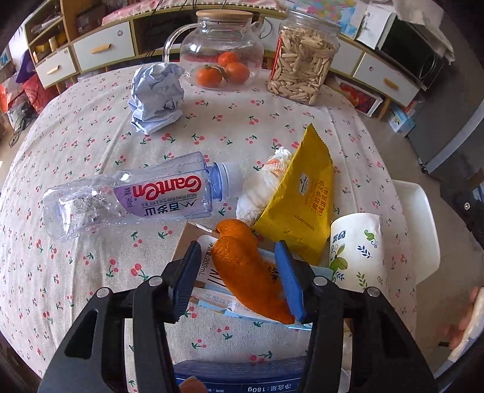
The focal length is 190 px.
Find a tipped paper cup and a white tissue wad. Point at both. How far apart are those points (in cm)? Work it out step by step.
Tipped paper cup: pixel (354, 251), depth ≈ 11.7 cm
White tissue wad: pixel (260, 187), depth ≈ 15.6 cm
Gap in the image plane ≈ 8.4 cm
Depth gap = 15.6 - 11.7 = 3.9 cm
Distance = √(gap in the image plane² + depth gap²) = √(8.4² + 3.9²) = 9.3 cm
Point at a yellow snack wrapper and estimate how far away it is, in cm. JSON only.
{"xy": [302, 206], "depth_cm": 16.1}
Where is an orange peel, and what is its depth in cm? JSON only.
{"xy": [245, 272], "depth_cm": 10.8}
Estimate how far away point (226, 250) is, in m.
0.112
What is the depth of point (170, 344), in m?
0.115
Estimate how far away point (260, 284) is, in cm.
10.8
